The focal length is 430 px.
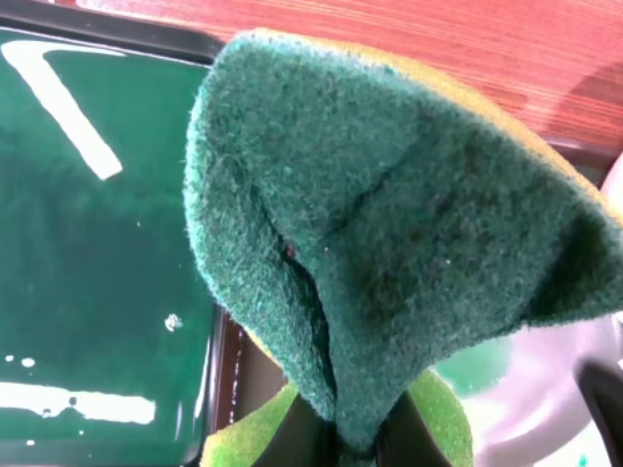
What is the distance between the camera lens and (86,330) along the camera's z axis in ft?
0.867

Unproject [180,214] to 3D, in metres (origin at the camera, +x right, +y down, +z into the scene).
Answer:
(-0.075, -0.011, 0.257)

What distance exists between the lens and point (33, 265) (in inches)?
10.04

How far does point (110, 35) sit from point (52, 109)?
0.050m

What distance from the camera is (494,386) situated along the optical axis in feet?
0.994

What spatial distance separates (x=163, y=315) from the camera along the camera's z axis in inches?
10.53

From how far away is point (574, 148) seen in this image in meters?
0.271

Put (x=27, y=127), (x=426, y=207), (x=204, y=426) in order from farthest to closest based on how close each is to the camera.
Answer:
1. (x=204, y=426)
2. (x=27, y=127)
3. (x=426, y=207)

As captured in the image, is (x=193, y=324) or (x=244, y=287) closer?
(x=244, y=287)

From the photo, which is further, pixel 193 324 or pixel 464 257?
pixel 193 324

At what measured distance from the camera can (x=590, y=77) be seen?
272 mm

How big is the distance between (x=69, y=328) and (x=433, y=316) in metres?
0.256

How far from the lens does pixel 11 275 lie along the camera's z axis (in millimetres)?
255

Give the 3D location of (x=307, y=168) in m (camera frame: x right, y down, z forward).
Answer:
(0.000, -0.009, 0.063)

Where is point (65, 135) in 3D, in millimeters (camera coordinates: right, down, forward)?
(-131, -53, 244)

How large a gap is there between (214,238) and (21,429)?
28.3cm

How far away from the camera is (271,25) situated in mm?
246

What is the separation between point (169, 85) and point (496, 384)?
0.962ft

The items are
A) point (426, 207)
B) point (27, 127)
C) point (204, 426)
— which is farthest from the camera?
point (204, 426)

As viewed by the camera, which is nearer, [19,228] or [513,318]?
[513,318]

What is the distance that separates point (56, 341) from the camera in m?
0.264

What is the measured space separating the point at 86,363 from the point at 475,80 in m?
0.295
